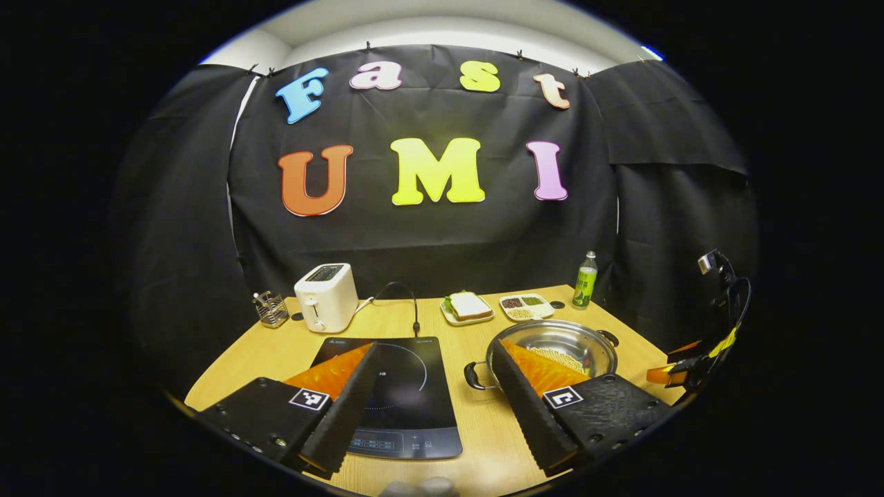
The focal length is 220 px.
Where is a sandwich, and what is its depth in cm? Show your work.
Position in the image: (465, 304)
Opposite edges: (448, 308), (485, 302)
Apparent span = sqrt((485 - 448)^2 + (308 - 302)^2) = 37 px
Physical span ≈ 10.7 cm
Depth = focal length * physical span / apparent span = 220 * 10.7 / 37 = 63.6 cm
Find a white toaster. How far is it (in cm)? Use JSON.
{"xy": [327, 287], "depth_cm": 46.8}
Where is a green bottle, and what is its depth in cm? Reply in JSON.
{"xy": [588, 271], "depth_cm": 51.5}
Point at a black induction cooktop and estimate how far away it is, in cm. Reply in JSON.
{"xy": [409, 377], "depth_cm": 32.4}
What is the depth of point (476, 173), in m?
0.749
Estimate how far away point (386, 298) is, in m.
0.775
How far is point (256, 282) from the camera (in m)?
0.662
